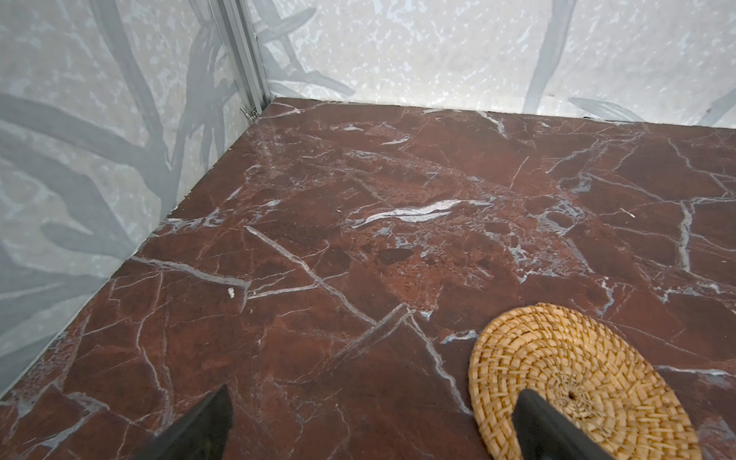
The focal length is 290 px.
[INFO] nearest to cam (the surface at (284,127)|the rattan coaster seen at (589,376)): rattan coaster seen at (589,376)
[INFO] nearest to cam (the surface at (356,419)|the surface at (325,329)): surface at (356,419)
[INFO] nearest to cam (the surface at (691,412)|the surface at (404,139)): surface at (691,412)
